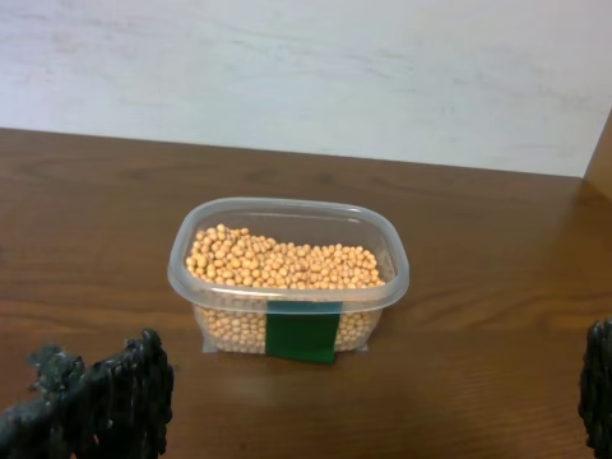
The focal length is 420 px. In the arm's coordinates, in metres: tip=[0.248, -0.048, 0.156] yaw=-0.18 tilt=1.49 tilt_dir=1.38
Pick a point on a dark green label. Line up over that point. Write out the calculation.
Dark green label: at (300, 339)
Spot straight below the gripper: below the picture
Offset right in the picture ≈ -0.029 m
Offset up in the picture ≈ 0.141 m
Picture right, in the arm's axes = (cos(yaw), sin(yaw)) = (cos(-0.18), sin(-0.18)) = (0.984, -0.179)
Picture up, in the arm's axes = (-sin(yaw), cos(yaw)) = (0.179, 0.984)
Move = offset right · picture right + offset up · picture up = -0.029 · (0.984, -0.179) + 0.141 · (0.179, 0.984) = (-0.003, 0.144) m
Goal = tip + move = (0.248, -0.048) + (-0.003, 0.144) = (0.245, 0.096) m
Distance to move = √((-0.003)² + 0.144²) = 0.144 m
Lined up already (within 0.02 m)? 0.144 ≥ 0.02, so no
